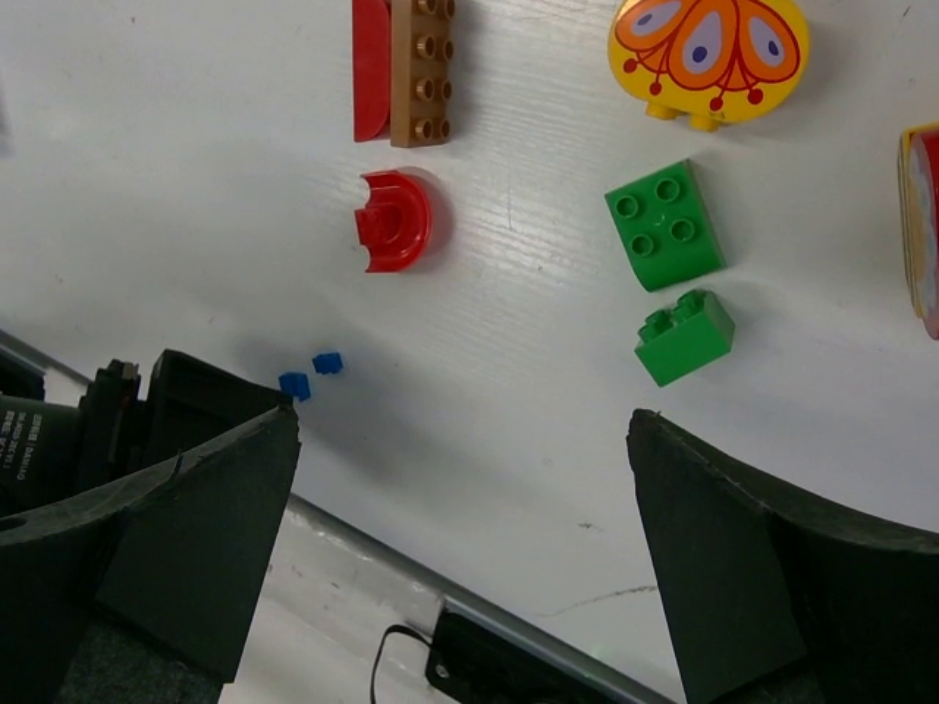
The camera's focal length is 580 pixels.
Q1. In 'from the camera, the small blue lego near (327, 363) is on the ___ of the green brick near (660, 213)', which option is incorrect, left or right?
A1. Right

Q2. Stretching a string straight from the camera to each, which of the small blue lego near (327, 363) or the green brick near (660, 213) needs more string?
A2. The small blue lego

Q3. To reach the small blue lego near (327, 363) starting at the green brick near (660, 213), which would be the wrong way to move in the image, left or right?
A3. Right

